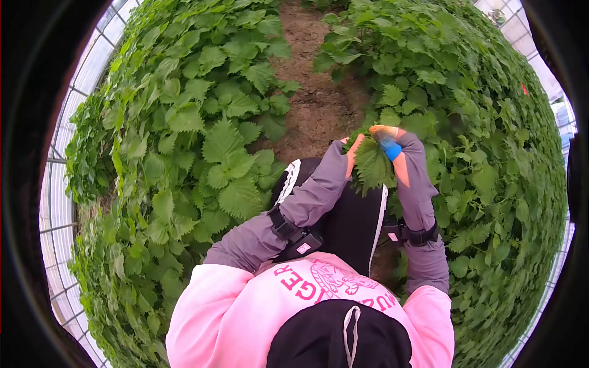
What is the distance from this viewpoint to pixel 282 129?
0.648 meters

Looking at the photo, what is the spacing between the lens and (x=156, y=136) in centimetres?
45.5

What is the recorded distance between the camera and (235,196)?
1.327ft

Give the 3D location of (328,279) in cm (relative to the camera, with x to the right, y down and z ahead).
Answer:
(5.1, 14.6, 24.8)

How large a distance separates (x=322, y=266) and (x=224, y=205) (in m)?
0.242

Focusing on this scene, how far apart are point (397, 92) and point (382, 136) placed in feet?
1.209

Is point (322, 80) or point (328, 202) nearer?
point (328, 202)

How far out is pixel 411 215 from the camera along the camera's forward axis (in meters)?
0.263

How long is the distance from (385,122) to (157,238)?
0.706 meters

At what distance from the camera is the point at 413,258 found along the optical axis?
280 millimetres

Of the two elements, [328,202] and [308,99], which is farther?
[308,99]

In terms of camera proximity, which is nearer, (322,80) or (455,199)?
(455,199)

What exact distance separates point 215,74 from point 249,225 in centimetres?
56.4

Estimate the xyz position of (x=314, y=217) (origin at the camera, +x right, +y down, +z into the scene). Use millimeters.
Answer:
(31, 58, 289)

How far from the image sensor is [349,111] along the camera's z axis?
82.2 centimetres

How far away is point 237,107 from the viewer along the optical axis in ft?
1.479

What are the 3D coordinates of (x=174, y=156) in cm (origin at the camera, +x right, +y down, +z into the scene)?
(-28.6, -5.8, 38.5)

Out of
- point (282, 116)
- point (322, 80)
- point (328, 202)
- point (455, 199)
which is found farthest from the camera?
point (322, 80)

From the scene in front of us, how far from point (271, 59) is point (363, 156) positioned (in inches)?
32.85

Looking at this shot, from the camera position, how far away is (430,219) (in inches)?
9.78

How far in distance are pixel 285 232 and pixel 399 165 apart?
0.208 m

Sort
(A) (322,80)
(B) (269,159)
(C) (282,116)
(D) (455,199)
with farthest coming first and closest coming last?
(A) (322,80), (C) (282,116), (B) (269,159), (D) (455,199)

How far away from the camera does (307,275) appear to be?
0.240m
